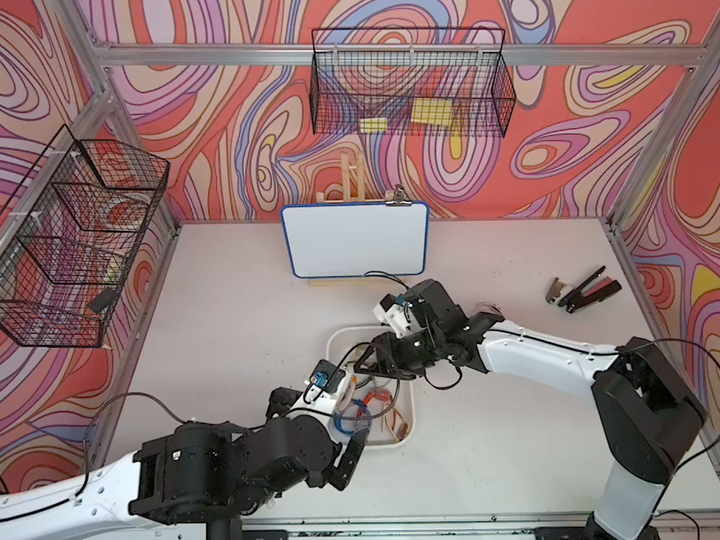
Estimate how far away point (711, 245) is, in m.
0.92
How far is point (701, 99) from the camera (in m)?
0.95
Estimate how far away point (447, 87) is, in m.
0.99
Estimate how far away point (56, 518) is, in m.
0.43
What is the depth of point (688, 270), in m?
0.99
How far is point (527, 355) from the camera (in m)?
0.59
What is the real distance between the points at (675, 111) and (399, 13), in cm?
62.3
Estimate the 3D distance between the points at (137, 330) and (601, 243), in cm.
115.0
